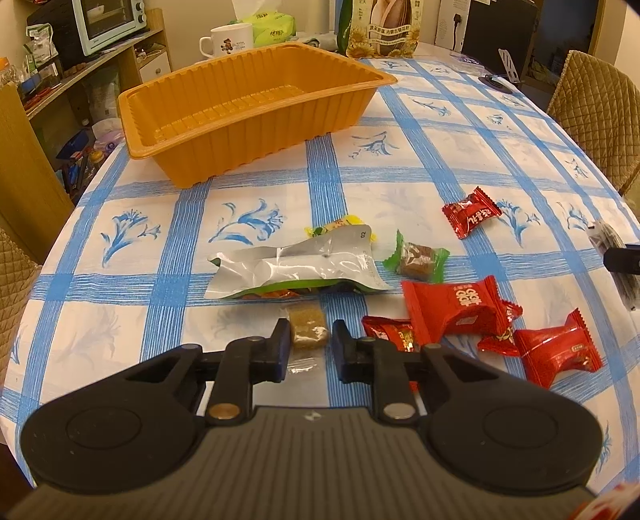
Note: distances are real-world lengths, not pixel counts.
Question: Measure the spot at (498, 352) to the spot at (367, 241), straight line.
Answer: 117 millimeters

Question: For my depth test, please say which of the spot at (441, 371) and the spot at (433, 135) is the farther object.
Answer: the spot at (433, 135)

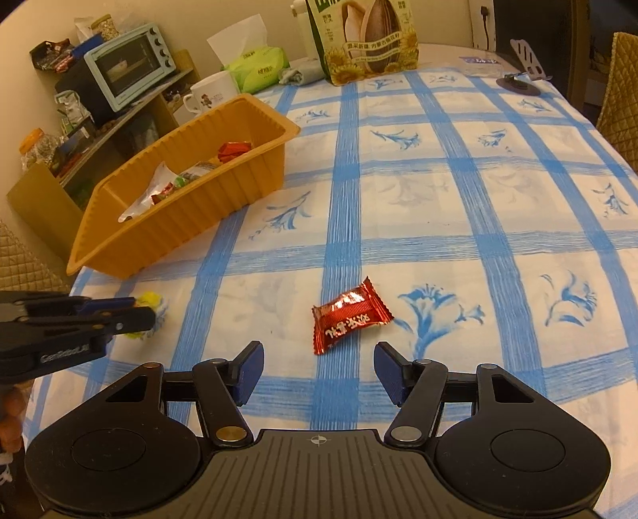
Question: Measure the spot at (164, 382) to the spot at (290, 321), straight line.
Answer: 135 millimeters

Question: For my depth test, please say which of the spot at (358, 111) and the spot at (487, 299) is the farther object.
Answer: the spot at (358, 111)

